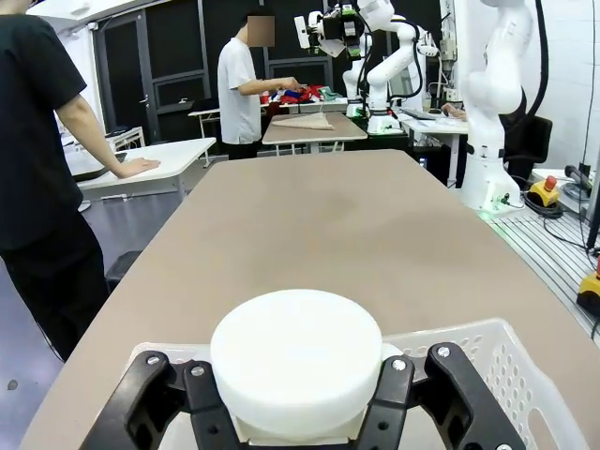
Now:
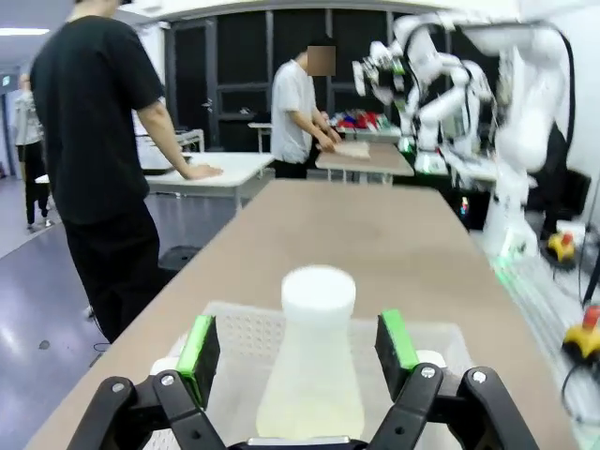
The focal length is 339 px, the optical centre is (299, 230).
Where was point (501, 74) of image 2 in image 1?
[443, 31]
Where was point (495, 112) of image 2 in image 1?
[441, 67]
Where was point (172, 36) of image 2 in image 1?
[101, 36]
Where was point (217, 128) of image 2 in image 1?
[157, 123]
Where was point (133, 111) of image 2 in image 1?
[54, 112]
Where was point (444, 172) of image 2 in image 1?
[399, 131]
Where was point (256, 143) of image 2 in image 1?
[198, 132]
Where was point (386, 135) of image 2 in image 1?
[332, 104]
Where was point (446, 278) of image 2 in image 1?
[444, 246]
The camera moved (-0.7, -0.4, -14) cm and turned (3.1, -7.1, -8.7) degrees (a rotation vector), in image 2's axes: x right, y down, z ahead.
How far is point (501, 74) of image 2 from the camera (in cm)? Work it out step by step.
Match in image 1: (443, 31)
Lens distortion: too large to triangulate
Estimated depth ≈ 397.5 cm
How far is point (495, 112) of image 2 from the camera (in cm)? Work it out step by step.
Match in image 1: (441, 67)
Lens distortion: too large to triangulate
Estimated depth ≈ 399.2 cm
